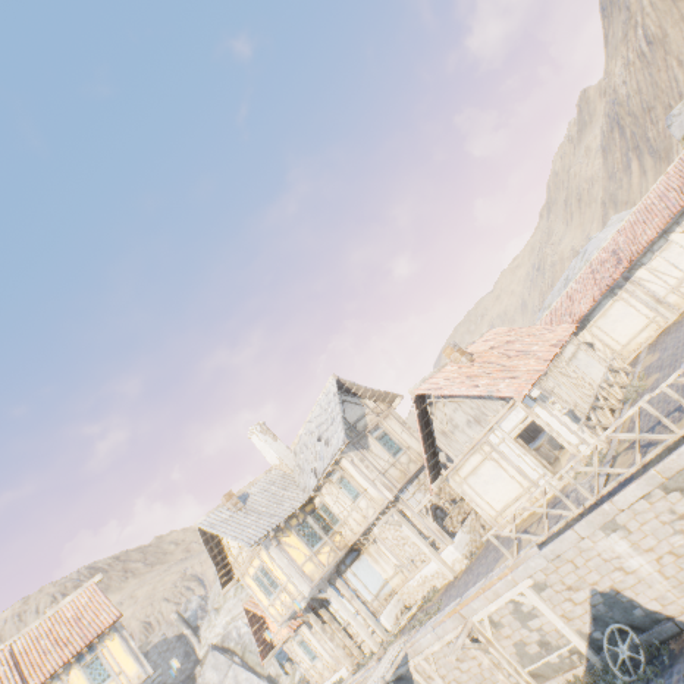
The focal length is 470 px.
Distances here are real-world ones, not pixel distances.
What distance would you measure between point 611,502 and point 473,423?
6.30m

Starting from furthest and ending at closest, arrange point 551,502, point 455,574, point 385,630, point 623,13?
point 623,13 > point 385,630 > point 455,574 > point 551,502

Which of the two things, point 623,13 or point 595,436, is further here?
point 623,13

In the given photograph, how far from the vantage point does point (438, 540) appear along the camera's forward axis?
2058cm

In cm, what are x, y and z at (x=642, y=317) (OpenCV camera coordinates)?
(1400, -117, 2061)

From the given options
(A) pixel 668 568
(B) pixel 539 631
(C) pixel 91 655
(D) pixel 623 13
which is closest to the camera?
(A) pixel 668 568

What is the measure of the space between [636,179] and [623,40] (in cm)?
2223

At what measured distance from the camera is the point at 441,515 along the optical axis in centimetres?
2125

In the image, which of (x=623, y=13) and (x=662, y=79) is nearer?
(x=662, y=79)

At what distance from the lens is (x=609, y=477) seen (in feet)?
40.8

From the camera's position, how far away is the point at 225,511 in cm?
2430

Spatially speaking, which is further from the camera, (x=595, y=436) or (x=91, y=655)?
(x=91, y=655)

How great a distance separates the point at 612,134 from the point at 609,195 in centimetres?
968

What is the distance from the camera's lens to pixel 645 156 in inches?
2196

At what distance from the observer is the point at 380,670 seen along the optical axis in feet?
58.6

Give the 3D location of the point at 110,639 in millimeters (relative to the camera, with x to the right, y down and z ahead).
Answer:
(-10910, 14158, 24779)

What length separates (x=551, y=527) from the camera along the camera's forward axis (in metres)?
13.7

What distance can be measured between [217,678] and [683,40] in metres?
85.6

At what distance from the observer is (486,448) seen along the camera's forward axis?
17386 mm

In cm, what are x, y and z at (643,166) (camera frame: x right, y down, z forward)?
(3949, -2294, 5648)

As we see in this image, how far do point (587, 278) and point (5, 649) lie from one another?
111 ft

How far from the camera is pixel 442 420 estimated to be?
18.1 metres

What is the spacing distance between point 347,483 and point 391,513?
2.44m
